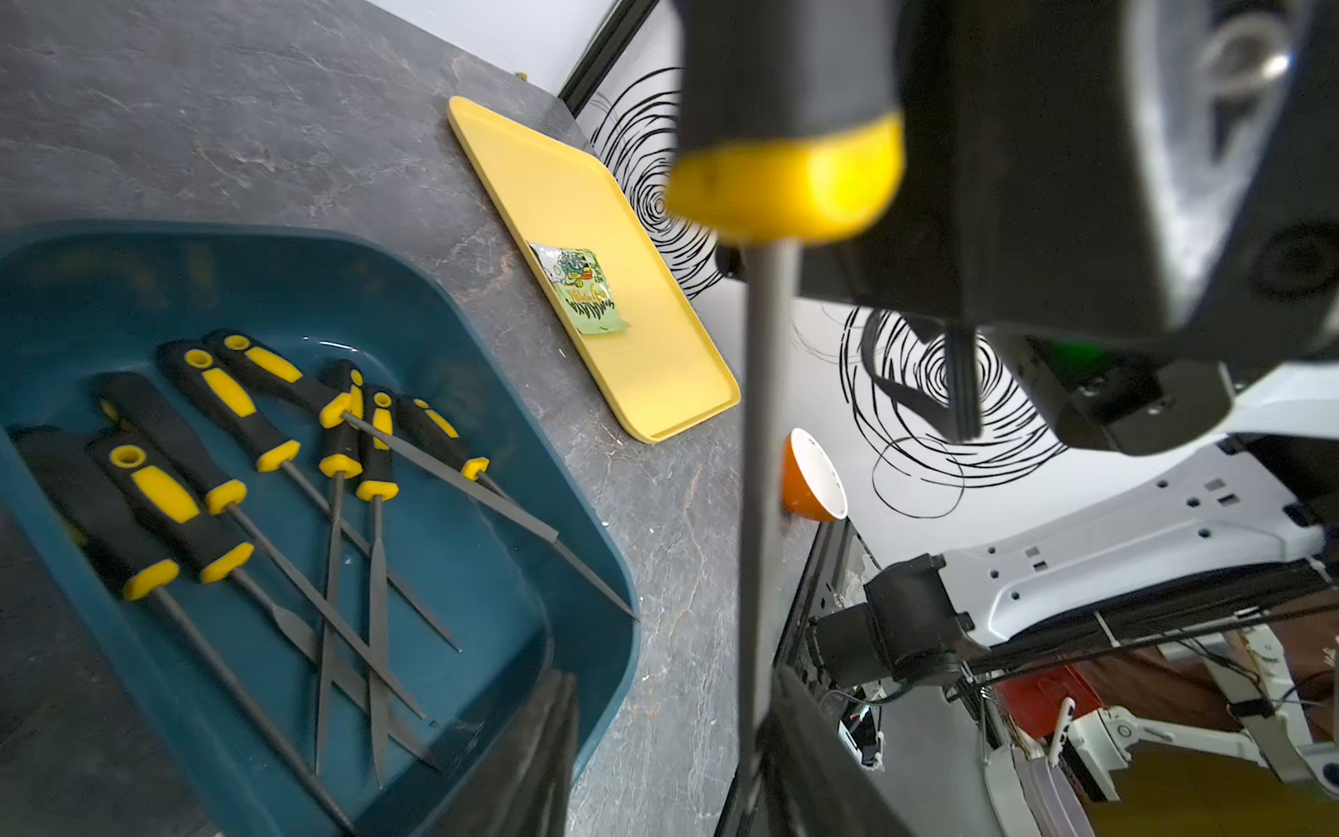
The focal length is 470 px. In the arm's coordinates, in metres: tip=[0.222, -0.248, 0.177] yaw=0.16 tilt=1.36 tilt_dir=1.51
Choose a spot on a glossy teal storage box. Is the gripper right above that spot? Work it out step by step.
Glossy teal storage box: at (114, 274)
Going straight down, the gripper lands at: (355, 804)
Offset right in the picture ≈ -0.158 m
Offset up in the picture ≈ 0.127 m
Picture right, in the arm's axes = (cos(yaw), sin(yaw)) = (cos(0.16), sin(0.16)) = (0.987, 0.159)
Picture up, in the arm's axes = (-sin(yaw), cos(yaw)) = (-0.159, 0.987)
Move = offset right × picture right + offset up × picture up = -0.158 × (0.987, 0.159) + 0.127 × (-0.159, 0.987) = (-0.176, 0.100) m
New position = tip + move = (0.222, -0.248) + (-0.176, 0.100) = (0.046, -0.148) m
Length of the move = √((-0.176)² + 0.100²) = 0.202 m
Lined up (within 0.02 m)? 0.202 ≥ 0.02, so no
